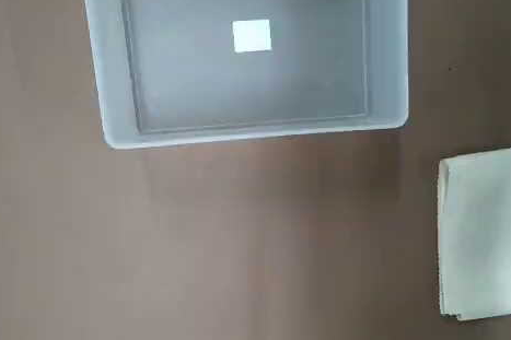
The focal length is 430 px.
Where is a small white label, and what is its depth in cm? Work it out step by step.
Pixel: (251, 33)
Edges: (234, 37), (270, 34)
Size in pixels = sqrt((270 - 234)^2 + (37 - 34)^2) = 36 px
Actual size ≈ 4.5 cm
Distance from the camera = focal length * actual size / size in pixels = 430 * 4.5 / 36 = 53.8 cm
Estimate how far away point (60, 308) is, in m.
0.583
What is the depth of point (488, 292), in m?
0.596
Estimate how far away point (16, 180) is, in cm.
54.4
